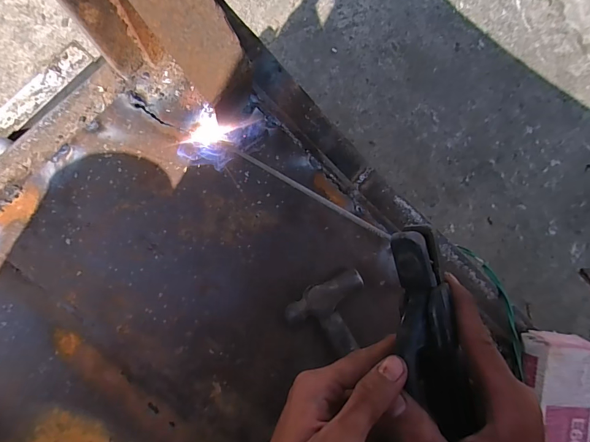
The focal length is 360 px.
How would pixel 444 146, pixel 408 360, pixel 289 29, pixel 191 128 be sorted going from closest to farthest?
pixel 408 360, pixel 191 128, pixel 289 29, pixel 444 146

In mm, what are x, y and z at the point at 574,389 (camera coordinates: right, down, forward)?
(333, 200, 425)

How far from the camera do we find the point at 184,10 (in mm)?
239

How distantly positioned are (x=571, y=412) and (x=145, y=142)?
579 mm

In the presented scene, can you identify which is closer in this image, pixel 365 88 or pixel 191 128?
pixel 191 128

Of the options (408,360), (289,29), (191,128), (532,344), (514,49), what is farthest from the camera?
(514,49)

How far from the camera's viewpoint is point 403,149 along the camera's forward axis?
175.9cm

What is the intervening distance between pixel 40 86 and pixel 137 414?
386 millimetres

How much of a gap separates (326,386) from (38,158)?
1.190ft

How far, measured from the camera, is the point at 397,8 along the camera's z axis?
5.851 feet

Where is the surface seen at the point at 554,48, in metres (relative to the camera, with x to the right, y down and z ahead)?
(1.536, -1.027, 2.119)

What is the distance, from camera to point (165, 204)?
1.241ft

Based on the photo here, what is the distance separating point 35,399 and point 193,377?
0.151 meters

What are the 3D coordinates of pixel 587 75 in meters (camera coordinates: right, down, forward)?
(1.807, -0.899, 2.205)

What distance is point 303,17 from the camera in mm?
1648

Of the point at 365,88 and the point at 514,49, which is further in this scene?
the point at 514,49

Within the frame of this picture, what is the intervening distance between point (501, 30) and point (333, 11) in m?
1.037

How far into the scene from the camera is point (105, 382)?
1.213ft

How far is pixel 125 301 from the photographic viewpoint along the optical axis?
1.229ft

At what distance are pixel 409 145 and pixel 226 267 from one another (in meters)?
1.581

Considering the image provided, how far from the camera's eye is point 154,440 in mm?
377

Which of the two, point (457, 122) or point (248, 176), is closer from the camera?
point (248, 176)

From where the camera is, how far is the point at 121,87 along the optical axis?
0.384m
